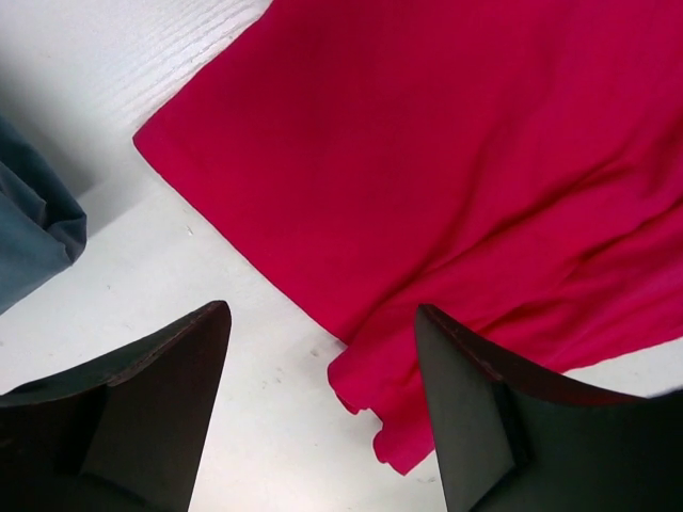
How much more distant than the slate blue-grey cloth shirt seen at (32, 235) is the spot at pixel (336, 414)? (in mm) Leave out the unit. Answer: 164
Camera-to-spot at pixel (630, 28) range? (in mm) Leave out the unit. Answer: 201
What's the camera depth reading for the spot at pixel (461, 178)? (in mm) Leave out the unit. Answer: 235
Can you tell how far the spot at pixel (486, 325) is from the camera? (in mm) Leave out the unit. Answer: 278
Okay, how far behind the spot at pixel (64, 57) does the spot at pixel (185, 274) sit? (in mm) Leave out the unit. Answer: 65
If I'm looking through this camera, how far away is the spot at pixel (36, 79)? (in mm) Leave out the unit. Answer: 200
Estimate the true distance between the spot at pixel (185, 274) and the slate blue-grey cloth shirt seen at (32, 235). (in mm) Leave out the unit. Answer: 98
